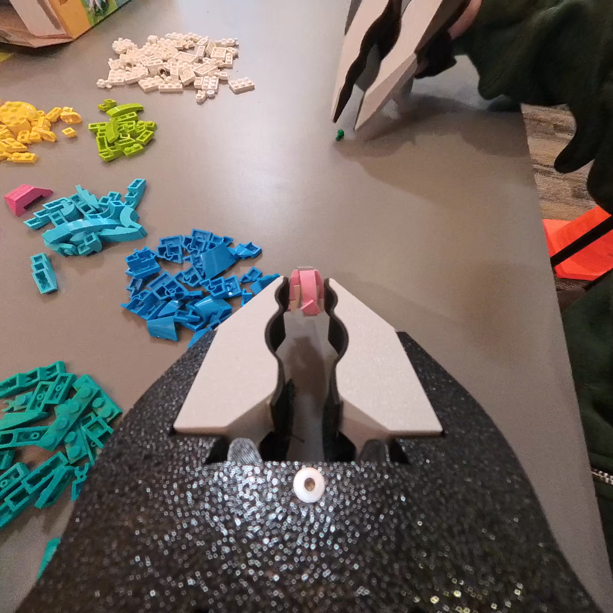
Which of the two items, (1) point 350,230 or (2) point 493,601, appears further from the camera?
(1) point 350,230

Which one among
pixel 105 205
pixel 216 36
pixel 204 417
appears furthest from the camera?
pixel 216 36

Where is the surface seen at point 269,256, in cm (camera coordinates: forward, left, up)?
(19.0, 2.7, 3.7)

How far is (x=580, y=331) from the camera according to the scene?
192 millimetres

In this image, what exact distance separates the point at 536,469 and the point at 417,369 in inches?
4.92

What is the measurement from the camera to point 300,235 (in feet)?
0.656

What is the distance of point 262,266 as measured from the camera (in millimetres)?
186

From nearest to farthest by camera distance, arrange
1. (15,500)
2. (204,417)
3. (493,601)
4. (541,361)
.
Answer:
(493,601), (204,417), (15,500), (541,361)

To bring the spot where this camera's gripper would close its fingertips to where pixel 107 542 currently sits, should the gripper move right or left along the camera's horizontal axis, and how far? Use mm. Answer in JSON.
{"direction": "left", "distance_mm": 33}

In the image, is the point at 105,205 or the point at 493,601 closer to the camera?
the point at 493,601

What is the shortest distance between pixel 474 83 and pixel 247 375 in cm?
43.8

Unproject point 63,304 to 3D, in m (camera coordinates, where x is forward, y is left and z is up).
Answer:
(0.166, 0.157, 0.001)

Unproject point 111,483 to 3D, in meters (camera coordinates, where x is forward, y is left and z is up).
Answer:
(0.053, 0.040, -0.036)

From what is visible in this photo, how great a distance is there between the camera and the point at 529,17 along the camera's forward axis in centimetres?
21.9

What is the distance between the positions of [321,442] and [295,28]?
0.512 metres

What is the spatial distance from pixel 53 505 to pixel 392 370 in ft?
0.554

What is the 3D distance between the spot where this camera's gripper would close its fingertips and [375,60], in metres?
0.249

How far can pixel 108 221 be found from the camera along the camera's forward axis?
187 millimetres

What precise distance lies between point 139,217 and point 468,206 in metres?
0.272

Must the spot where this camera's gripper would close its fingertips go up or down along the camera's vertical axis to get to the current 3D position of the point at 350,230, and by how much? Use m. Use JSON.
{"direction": "up", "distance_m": 0.046}

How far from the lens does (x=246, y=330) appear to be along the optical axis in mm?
94

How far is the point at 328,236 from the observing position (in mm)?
201

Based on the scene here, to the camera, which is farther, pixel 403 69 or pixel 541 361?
pixel 403 69

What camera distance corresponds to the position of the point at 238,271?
0.183 meters

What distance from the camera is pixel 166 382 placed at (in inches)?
2.94

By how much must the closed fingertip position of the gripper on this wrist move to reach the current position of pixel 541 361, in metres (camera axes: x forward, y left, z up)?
(0.012, -0.150, -0.050)

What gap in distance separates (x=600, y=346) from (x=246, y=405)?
248 mm
